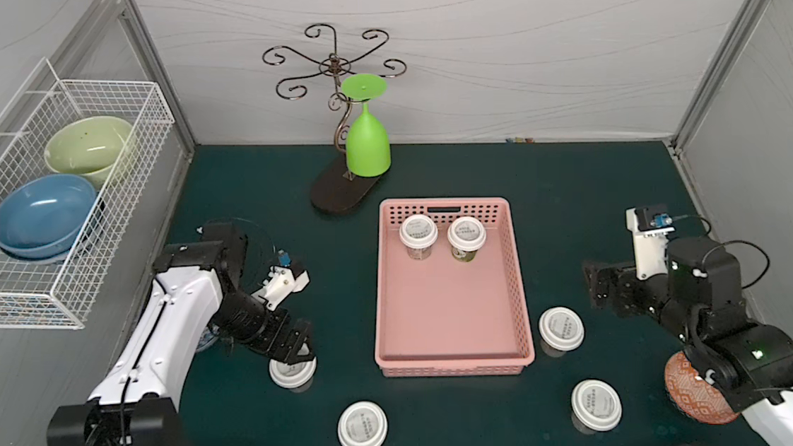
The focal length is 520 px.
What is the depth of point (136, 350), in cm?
47.4
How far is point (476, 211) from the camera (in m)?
1.048
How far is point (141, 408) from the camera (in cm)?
41.9
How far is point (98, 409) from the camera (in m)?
0.427
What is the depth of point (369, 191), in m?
1.131
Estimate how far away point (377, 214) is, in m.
1.008
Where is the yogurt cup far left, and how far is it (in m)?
(419, 232), 0.992 m
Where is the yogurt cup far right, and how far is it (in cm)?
(466, 234), 99.7 cm
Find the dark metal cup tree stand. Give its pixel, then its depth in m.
(338, 190), 1.125 m
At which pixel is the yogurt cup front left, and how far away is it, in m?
(362, 428), 0.765 m
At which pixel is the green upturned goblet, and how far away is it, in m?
(365, 157), 0.931 m
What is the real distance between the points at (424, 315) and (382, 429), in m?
0.237
